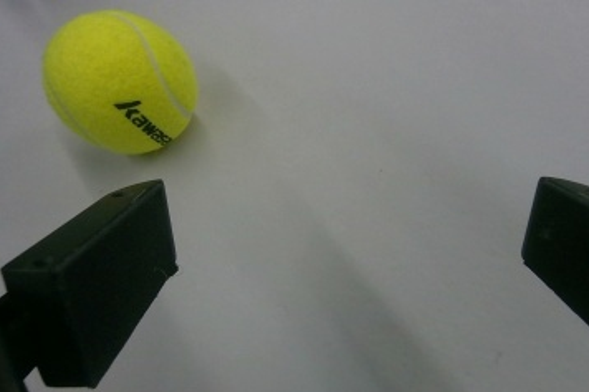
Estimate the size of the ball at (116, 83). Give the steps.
Actual size ~ 6.2 cm
Endpoints: (71, 129), (167, 33)
Size in pixels = sqrt((167 - 71)**2 + (129 - 33)**2) = 136 px
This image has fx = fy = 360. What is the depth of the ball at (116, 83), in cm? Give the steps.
Distance from the camera = focal length * actual size / size in pixels = 360 * 6.2 / 136 = 16.4 cm
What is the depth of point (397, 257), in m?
0.170
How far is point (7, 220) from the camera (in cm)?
17.9
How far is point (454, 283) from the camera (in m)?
0.163
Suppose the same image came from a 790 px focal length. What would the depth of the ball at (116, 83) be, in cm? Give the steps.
Distance from the camera = focal length * actual size / size in pixels = 790 * 6.2 / 136 = 36.0 cm
